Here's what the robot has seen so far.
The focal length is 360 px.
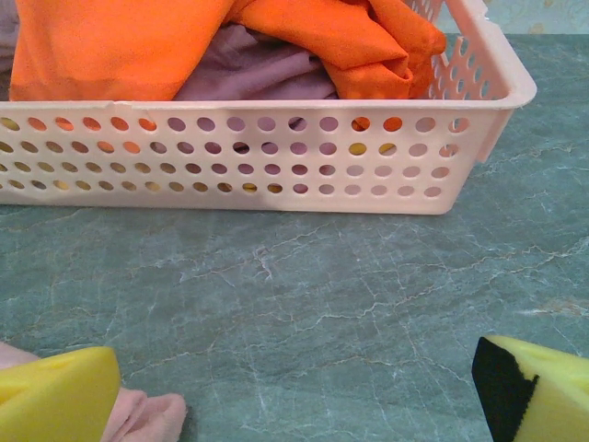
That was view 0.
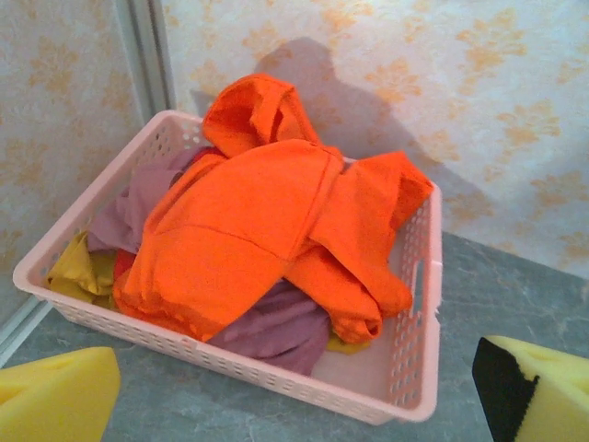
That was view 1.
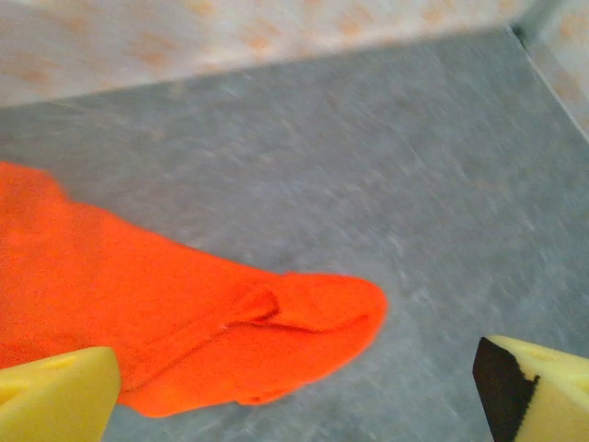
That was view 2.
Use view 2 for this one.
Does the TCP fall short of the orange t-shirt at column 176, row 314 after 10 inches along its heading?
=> no
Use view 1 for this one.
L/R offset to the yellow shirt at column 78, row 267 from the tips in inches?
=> 7 inches to the left
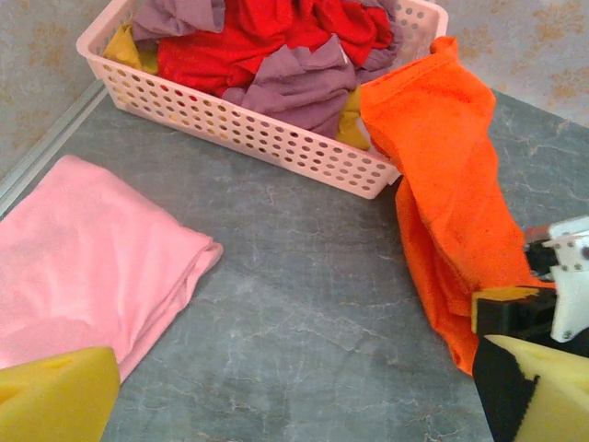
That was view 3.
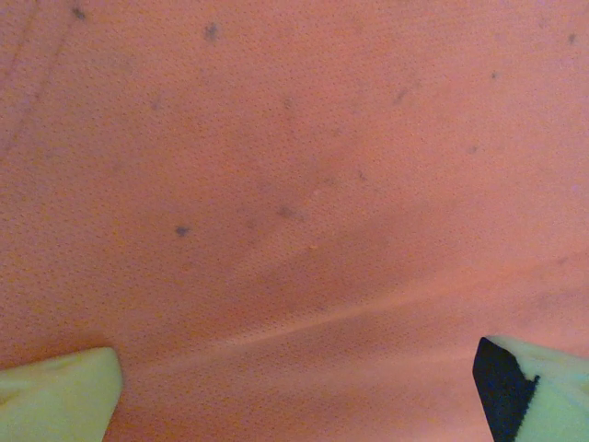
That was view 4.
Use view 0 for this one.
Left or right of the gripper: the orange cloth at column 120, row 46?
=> left
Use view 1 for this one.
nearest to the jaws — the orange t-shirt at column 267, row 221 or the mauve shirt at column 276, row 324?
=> the orange t-shirt
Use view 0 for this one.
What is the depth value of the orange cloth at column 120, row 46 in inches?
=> 7 inches
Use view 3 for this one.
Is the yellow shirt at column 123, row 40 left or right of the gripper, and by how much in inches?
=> 7 inches to the left
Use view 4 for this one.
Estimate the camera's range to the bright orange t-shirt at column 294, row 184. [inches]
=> 4 inches
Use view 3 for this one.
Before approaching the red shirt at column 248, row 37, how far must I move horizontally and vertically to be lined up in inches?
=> 2 inches to the left, then 3 inches up
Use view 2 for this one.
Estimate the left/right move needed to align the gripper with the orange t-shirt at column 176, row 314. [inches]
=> 5 inches to the left
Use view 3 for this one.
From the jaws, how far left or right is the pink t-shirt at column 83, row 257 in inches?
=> 7 inches to the left
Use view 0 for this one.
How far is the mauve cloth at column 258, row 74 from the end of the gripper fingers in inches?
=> 6 inches
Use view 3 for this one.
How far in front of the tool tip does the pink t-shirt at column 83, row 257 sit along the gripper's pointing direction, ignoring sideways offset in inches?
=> 7 inches
